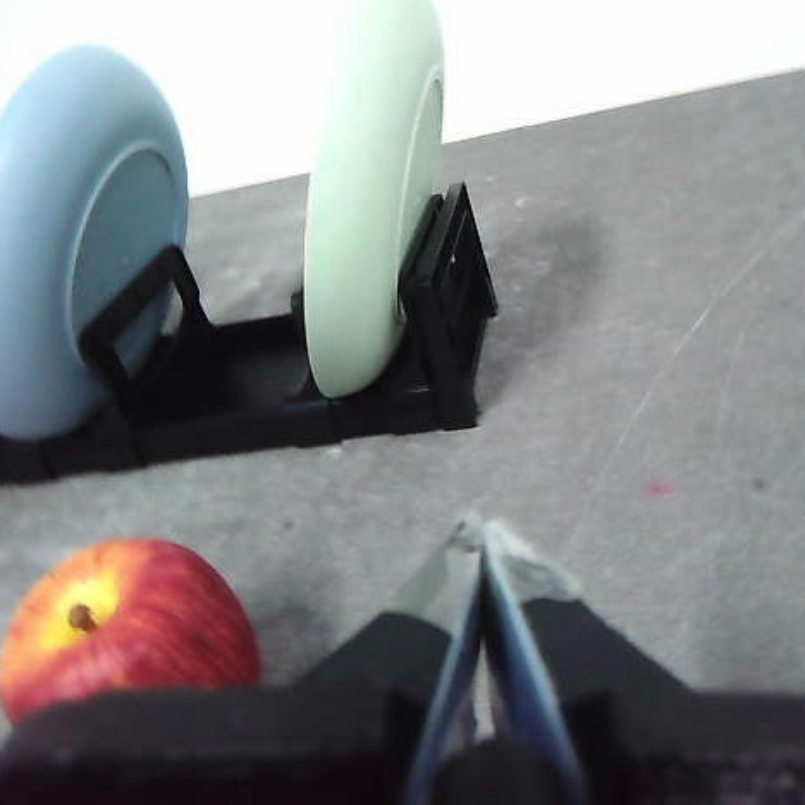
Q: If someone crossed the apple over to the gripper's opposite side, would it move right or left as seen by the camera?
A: right
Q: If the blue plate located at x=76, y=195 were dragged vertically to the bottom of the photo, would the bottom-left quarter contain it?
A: yes
